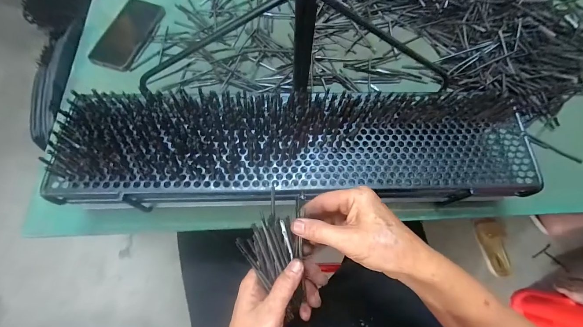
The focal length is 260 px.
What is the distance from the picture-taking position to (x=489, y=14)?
1.559ft

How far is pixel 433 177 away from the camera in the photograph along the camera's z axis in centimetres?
31.9

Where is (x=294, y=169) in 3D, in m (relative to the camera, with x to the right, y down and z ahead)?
(0.004, 0.008, 0.322)

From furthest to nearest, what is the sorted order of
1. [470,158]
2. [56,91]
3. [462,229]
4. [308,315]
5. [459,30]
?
1. [462,229]
2. [459,30]
3. [56,91]
4. [470,158]
5. [308,315]

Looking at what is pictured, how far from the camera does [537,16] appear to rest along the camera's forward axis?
49.3 cm

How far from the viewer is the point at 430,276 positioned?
0.216 m

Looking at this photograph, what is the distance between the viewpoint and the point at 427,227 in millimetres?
1102

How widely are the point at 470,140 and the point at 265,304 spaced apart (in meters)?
0.324

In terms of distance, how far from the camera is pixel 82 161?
31.1 centimetres

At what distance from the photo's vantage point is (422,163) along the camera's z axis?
0.327 meters

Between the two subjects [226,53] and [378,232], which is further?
[226,53]

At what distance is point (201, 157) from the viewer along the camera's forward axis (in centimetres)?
32.1

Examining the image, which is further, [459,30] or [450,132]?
[459,30]

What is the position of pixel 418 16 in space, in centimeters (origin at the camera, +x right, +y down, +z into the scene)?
(26.0, -30.0, 52.5)

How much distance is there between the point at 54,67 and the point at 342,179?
534 millimetres

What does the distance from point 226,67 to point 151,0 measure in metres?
0.237

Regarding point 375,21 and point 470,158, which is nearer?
point 470,158

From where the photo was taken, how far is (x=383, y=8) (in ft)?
1.765

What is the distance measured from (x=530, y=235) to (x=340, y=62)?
1.040m

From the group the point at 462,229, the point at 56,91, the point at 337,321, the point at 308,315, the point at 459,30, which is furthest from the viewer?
the point at 462,229

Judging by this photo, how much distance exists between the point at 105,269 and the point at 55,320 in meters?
0.259

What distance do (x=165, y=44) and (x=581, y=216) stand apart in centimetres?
133.6

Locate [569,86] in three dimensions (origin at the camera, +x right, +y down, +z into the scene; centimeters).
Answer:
(50.5, -13.9, 46.5)
